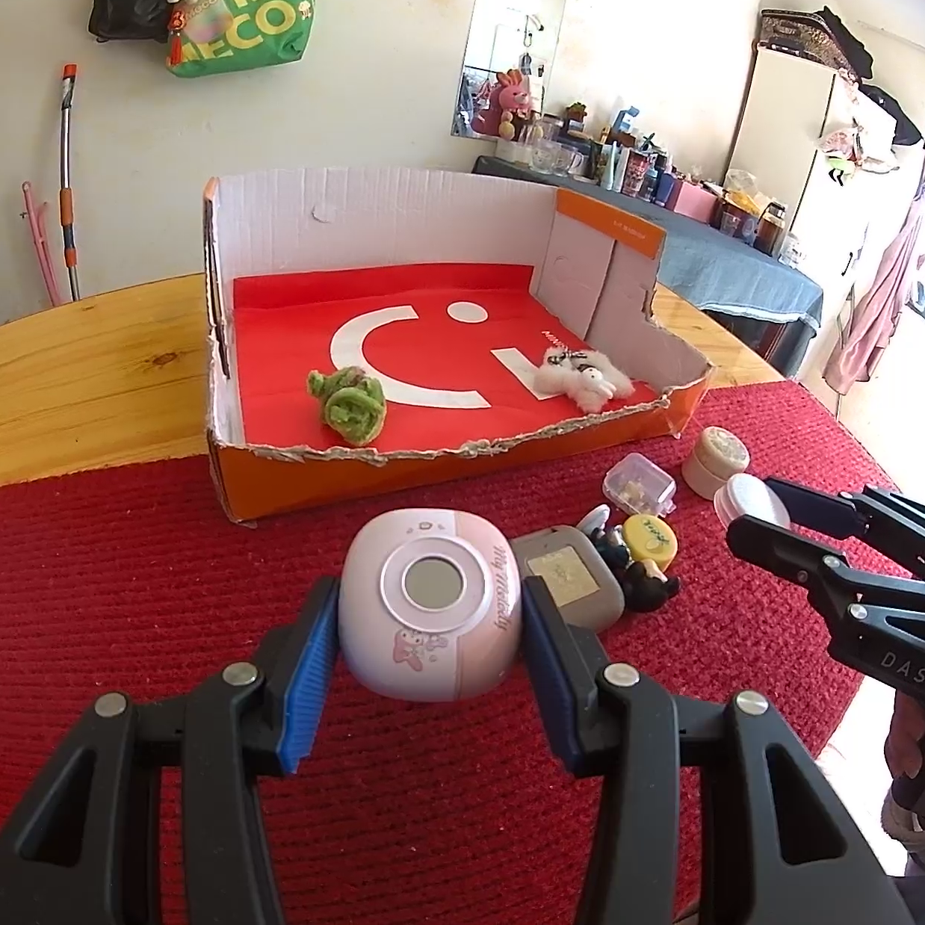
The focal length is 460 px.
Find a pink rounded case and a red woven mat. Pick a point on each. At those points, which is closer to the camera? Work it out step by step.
Pink rounded case: at (429, 614), depth ≈ 9.9 cm
Red woven mat: at (54, 589), depth ≈ 14.1 cm
Compare the depths: 9.9 < 14.1
Closer to the camera: pink rounded case
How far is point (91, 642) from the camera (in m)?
0.131
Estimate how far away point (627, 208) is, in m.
0.856
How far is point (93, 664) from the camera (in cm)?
12.6
